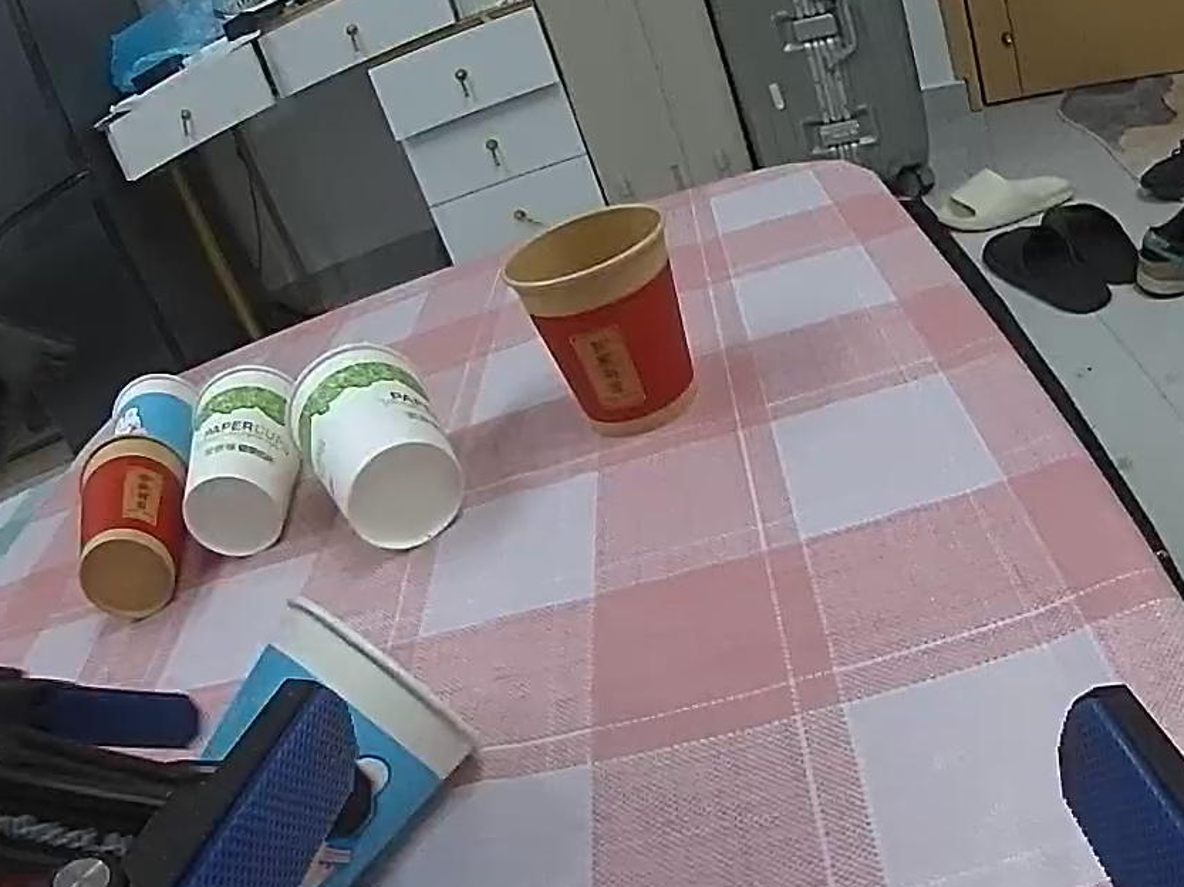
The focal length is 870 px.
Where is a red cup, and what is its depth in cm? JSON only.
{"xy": [592, 285], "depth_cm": 33.7}
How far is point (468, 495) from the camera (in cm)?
38.4
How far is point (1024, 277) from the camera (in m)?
1.328
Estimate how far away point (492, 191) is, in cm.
174.0
